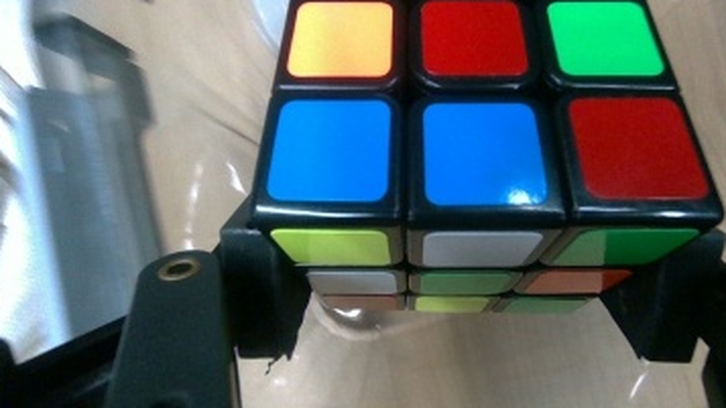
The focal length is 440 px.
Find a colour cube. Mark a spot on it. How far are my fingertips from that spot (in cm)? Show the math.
Where the fingertips would meet: pixel (438, 198), depth ≈ 11.2 cm
Colour cube: pixel (485, 175), depth ≈ 6.2 cm
Forward = object depth − fingertip depth = 6.2 − 11.2 = -5.0 cm
Right of the fingertips ≈ 0.3 cm
Down from the fingertips ≈ -0.7 cm
Total distance = √(forward² + right² + down²) = √((-5.0)² + 0.3² + (-0.7)²) = 5.1 cm
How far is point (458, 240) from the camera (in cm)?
6.5
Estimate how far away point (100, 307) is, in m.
0.216
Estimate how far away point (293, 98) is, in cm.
6.8
